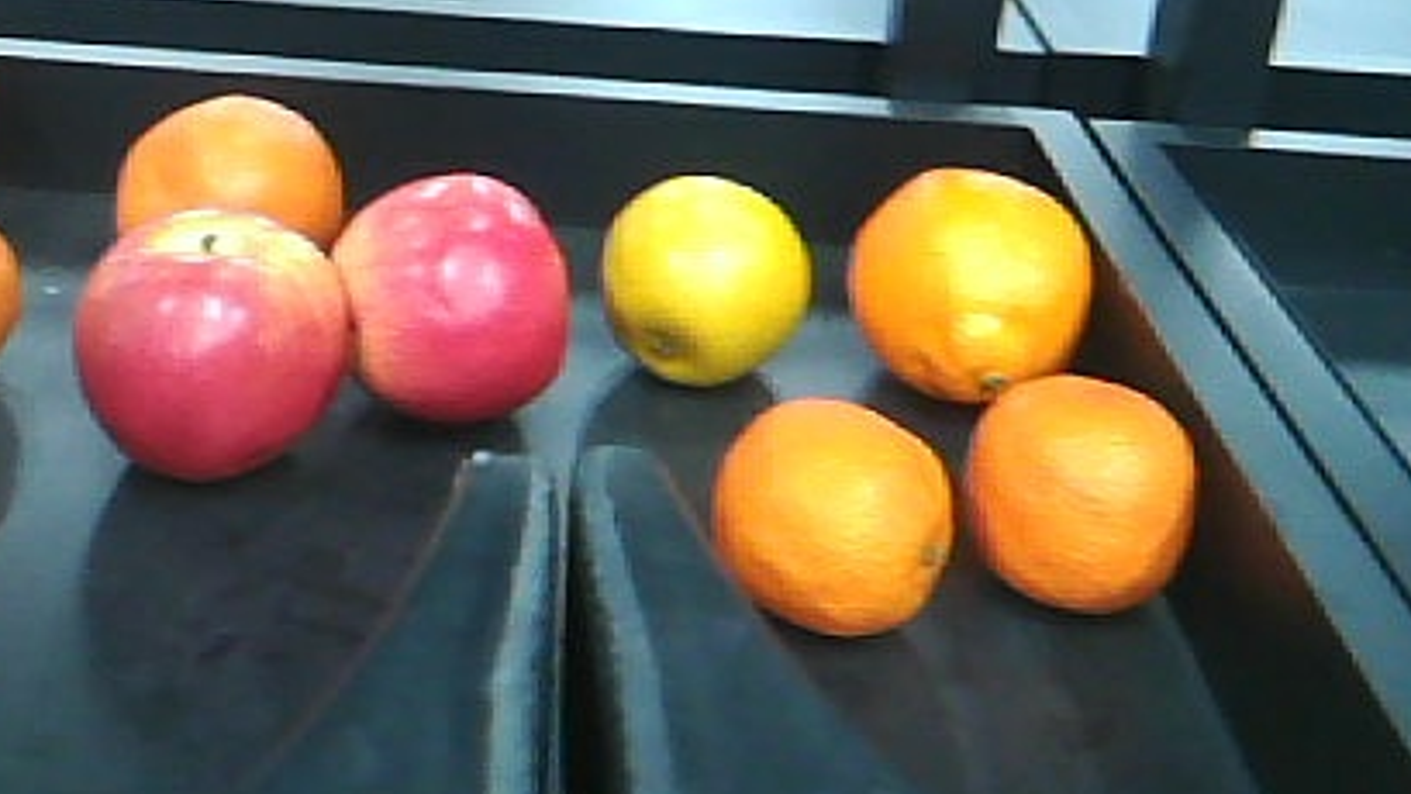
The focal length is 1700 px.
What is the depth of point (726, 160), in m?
0.826
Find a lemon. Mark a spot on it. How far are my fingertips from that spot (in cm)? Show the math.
Where the fingertips would meet: pixel (552, 583), depth: about 12.0 cm
Lemon: pixel (708, 264), depth: about 66.4 cm
Forward = object depth - fingertip depth = 66.4 - 12.0 = 54.4 cm
Right of the fingertips: about 6.1 cm
Down from the fingertips: about 1.1 cm
Distance = sqrt(forward^2 + right^2 + down^2) = sqrt(54.4^2 + 6.1^2 + 1.1^2) = 54.8 cm
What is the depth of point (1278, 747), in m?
0.494
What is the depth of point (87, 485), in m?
0.614
